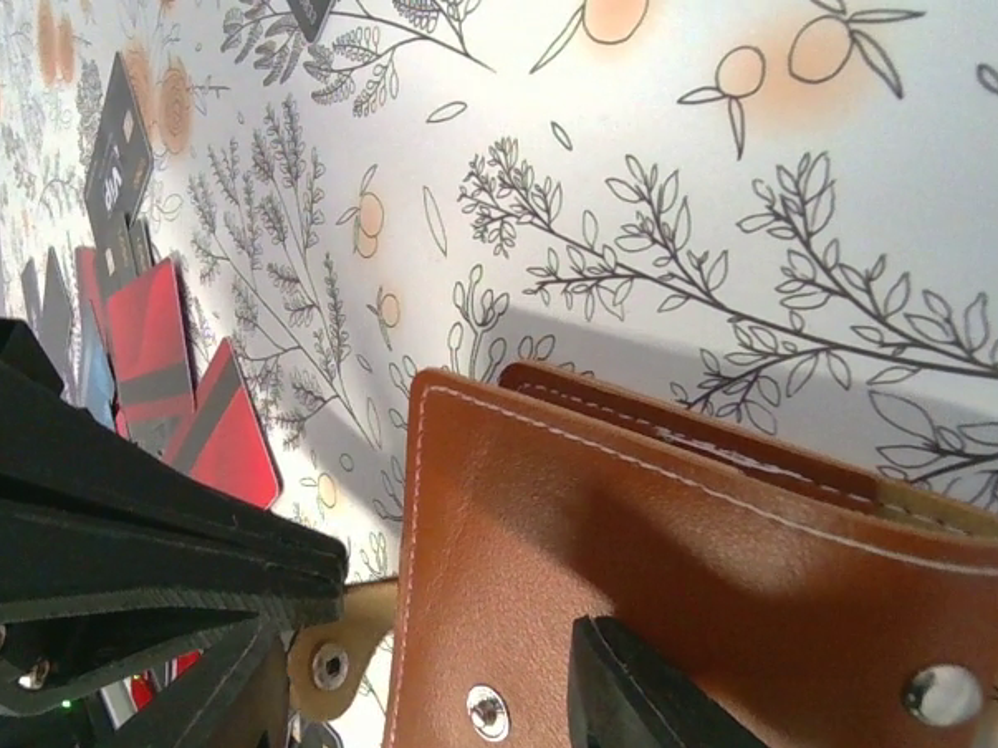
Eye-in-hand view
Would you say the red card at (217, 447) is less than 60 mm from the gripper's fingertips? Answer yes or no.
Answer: No.
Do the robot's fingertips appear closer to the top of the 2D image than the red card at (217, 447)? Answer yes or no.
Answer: No.
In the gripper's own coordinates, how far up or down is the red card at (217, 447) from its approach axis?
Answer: 41 mm down.
